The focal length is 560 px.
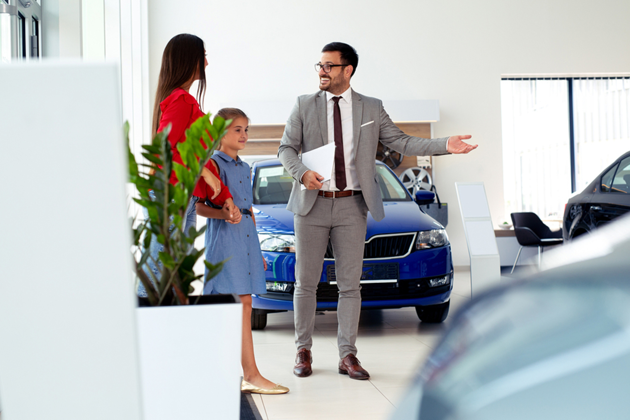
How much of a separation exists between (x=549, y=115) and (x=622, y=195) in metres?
4.46

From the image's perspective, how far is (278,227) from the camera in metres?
3.57

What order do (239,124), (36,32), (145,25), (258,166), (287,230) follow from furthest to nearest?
(145,25) → (258,166) → (287,230) → (36,32) → (239,124)

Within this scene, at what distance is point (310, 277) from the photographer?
9.08ft

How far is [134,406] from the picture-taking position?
607mm

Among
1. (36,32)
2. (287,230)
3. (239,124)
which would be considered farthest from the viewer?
(287,230)

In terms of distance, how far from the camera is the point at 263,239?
3.57 m

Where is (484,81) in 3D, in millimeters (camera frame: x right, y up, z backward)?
(2466, 1872, -8164)

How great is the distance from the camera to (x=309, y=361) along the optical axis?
2.75 meters

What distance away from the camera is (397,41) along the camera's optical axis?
26.4 feet

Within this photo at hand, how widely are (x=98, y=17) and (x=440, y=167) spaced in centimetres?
510

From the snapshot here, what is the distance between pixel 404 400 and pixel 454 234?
7.73 meters

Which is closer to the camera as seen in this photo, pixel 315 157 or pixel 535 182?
pixel 315 157

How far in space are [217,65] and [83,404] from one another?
7.64 metres

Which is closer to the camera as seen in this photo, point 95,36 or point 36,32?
point 36,32

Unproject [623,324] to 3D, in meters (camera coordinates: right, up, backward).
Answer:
(0.27, -0.10, -0.49)

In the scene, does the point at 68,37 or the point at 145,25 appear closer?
the point at 68,37

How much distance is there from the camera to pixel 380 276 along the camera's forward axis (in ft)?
11.5

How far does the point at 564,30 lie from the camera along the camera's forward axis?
27.3 ft

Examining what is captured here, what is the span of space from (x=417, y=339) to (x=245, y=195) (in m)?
1.64

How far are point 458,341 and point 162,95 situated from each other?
1.60m

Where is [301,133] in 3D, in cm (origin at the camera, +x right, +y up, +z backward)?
(-7, 39, -287)

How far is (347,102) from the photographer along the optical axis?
2.82 metres
